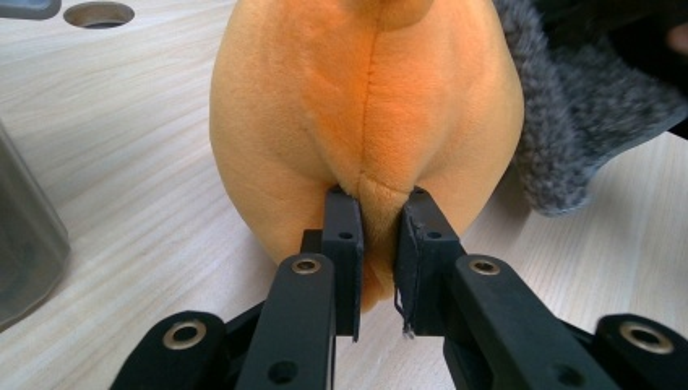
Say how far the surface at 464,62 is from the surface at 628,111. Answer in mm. 110 millimeters
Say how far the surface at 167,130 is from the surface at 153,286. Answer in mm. 101 millimeters
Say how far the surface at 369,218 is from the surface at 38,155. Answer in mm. 192 millimeters
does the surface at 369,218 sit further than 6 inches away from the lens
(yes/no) No
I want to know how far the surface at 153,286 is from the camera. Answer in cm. 14.8 centimeters
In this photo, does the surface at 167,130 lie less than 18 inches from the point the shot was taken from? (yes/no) Yes
